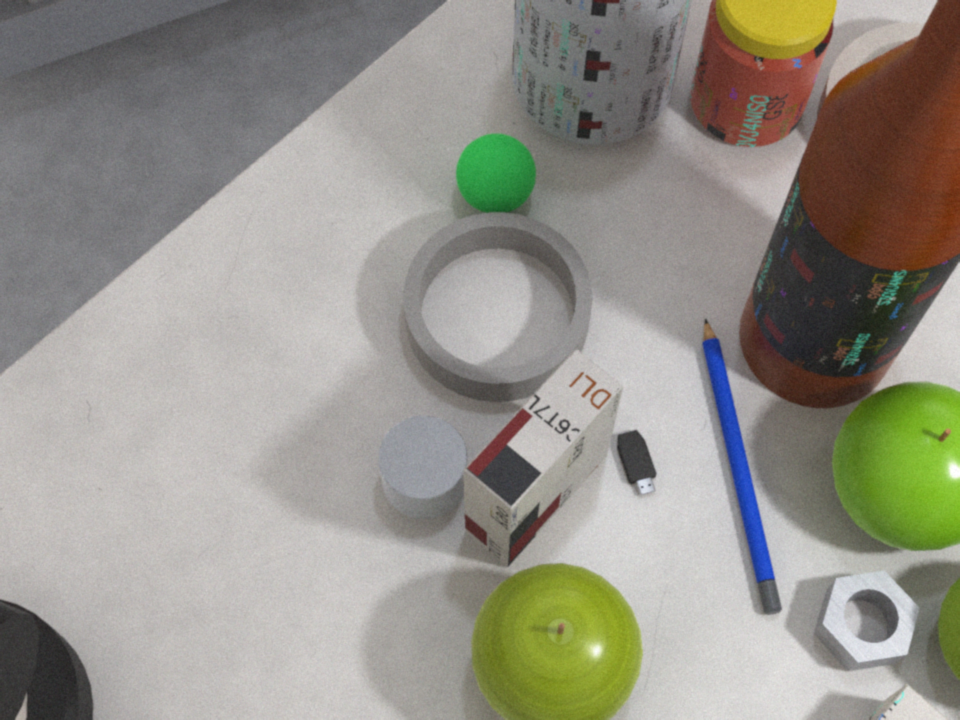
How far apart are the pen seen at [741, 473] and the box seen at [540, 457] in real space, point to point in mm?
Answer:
approx. 130 millimeters
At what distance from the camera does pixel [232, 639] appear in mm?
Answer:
approx. 684 millimeters
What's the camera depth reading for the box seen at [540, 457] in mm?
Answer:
approx. 622 millimeters
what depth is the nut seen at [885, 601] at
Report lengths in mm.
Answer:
approx. 678 millimeters
